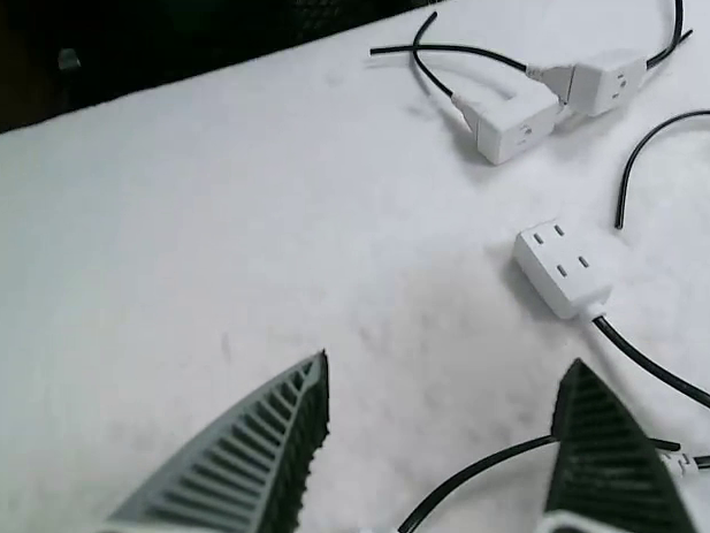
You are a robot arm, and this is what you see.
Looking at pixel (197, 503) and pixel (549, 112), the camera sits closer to pixel (197, 503).
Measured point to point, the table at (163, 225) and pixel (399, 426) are 7 inches apart.
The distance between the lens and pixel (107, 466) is 9 inches.
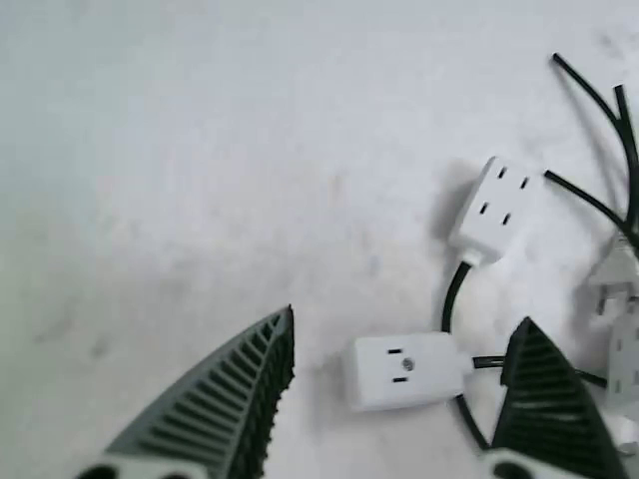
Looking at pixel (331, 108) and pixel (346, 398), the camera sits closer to pixel (346, 398).
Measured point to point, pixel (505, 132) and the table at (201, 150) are 6 inches apart.
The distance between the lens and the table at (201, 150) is 9 inches.
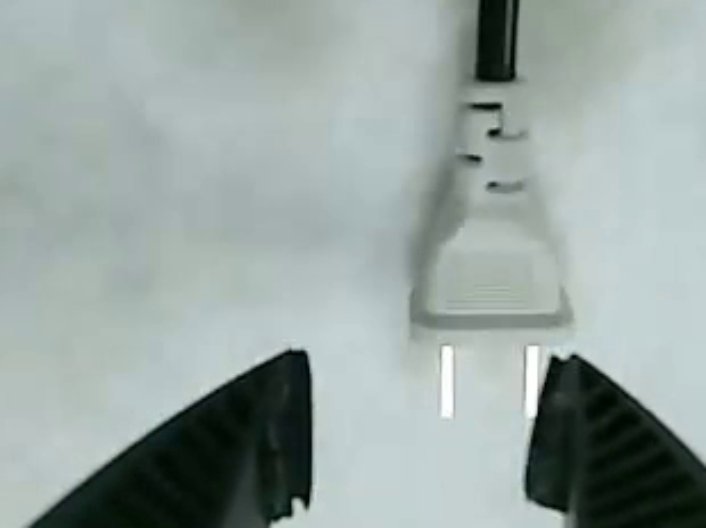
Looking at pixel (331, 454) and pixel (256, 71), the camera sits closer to pixel (256, 71).
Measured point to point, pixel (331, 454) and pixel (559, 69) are 3 inches apart.
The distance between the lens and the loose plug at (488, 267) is 6 inches.
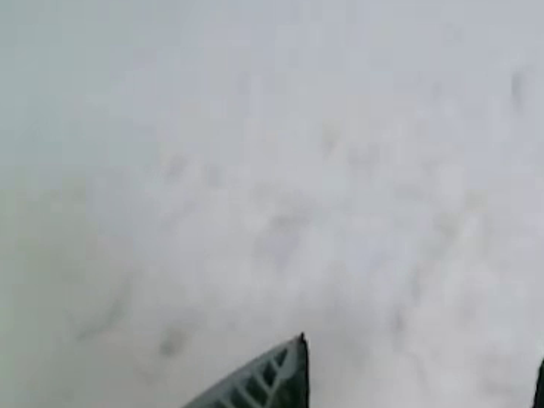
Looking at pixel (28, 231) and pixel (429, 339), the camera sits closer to pixel (429, 339).
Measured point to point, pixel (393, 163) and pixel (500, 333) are 2 inches apart.
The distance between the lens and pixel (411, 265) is 7 inches.
